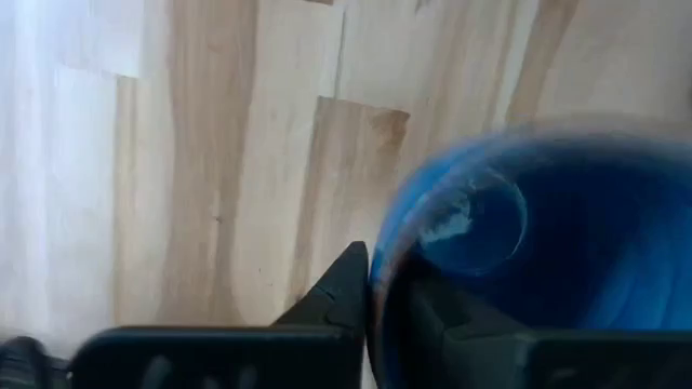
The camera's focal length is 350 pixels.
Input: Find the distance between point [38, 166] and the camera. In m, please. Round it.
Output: The camera is 0.18 m from point [38, 166].
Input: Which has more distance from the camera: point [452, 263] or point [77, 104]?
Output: Looks like point [77, 104].
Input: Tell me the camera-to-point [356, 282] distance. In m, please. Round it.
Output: Somewhere near 0.08 m.
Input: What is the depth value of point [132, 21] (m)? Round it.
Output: Looks like 0.16 m.
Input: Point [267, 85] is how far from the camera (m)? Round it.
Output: Roughly 0.17 m.
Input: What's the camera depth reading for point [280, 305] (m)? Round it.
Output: It's roughly 0.19 m from the lens.
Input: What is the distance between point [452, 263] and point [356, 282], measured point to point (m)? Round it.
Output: Just about 0.09 m.
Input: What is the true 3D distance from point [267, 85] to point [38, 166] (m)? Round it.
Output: roughly 0.13 m
